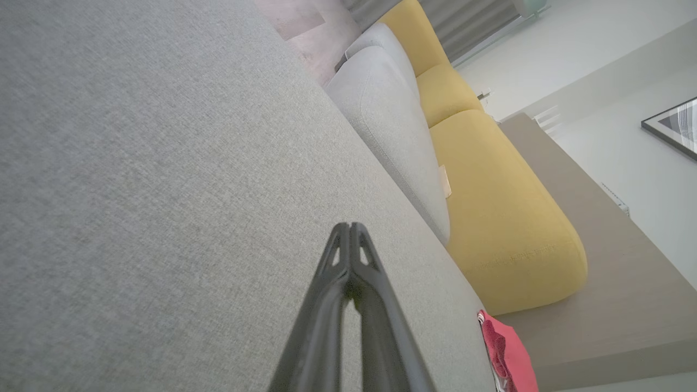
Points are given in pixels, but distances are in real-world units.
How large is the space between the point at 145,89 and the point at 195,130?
3.6 cm

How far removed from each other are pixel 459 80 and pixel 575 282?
1.658m

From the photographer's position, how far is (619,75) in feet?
5.036

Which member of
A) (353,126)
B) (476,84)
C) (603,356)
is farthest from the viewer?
(476,84)

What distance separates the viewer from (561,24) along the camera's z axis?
2231mm

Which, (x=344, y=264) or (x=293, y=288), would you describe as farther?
(x=293, y=288)

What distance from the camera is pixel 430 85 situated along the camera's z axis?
216.2cm

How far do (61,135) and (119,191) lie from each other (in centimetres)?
3.5

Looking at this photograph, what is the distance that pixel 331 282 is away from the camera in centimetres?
7.3

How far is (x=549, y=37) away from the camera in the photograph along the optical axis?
2.209 m

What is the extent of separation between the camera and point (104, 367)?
0.347 feet

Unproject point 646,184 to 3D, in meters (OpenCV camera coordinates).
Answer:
(1.441, -0.112, 1.210)

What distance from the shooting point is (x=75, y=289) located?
10.6 cm

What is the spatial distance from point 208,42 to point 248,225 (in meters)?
0.168

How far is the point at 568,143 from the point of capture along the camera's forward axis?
166.3 cm

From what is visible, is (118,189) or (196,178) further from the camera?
(196,178)

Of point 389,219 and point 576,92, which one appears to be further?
point 576,92

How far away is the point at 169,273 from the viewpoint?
13.5cm

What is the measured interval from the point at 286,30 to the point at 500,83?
70.69 inches

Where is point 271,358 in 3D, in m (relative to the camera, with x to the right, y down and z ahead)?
(-0.047, 0.093, 0.161)

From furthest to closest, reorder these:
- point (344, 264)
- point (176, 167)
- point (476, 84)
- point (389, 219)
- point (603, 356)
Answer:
point (476, 84) → point (603, 356) → point (389, 219) → point (176, 167) → point (344, 264)

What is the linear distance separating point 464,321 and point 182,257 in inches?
18.06

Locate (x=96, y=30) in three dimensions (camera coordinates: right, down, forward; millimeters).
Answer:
(-151, -106, 149)
